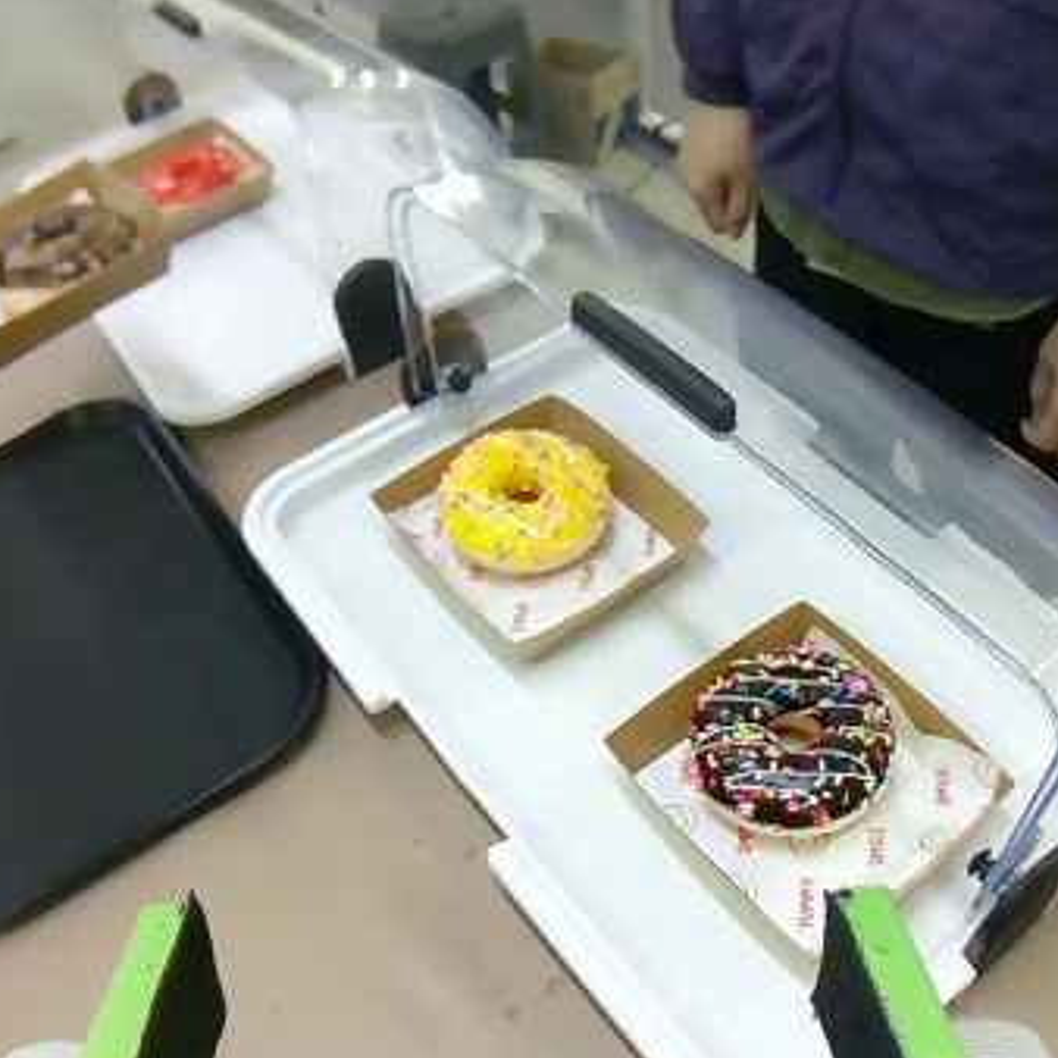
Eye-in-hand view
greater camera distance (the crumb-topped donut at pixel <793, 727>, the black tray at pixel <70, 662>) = black tray
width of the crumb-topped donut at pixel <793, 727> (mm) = 91
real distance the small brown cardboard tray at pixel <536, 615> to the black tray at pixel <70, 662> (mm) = 269
